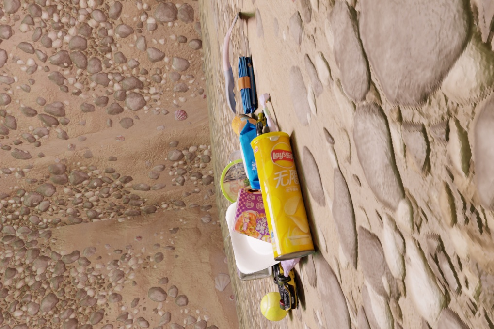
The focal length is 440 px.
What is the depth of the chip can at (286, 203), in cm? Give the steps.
Edge pixels: (269, 131), (295, 258)
True size parallel to the image plane: about 22.2 cm
Size in the image = sqrt((295 - 269)^2 + (258 - 131)^2) = 130 px
Depth = focal length * true size / size in the image = 440 * 22.2 / 130 = 75.1 cm
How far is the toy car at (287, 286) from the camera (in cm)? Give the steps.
Edge pixels: (280, 262), (288, 310)
True size parallel to the image plane: about 10.1 cm
Size in the image = sqrt((288 - 280)^2 + (310 - 262)^2) = 49 px
Depth = focal length * true size / size in the image = 440 * 10.1 / 49 = 90.7 cm
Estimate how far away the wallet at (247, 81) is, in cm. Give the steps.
Edge pixels: (244, 56), (249, 113)
True size parallel to the image plane: about 14.7 cm
Size in the image = sqrt((249 - 244)^2 + (113 - 56)^2) = 57 px
Depth = focal length * true size / size in the image = 440 * 14.7 / 57 = 113.5 cm
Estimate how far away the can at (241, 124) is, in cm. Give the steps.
Edge pixels: (234, 132), (255, 119)
True size parallel to the image plane: about 6.4 cm
Size in the image = sqrt((255 - 234)^2 + (132 - 119)^2) = 25 px
Depth = focal length * true size / size in the image = 440 * 6.4 / 25 = 112.6 cm
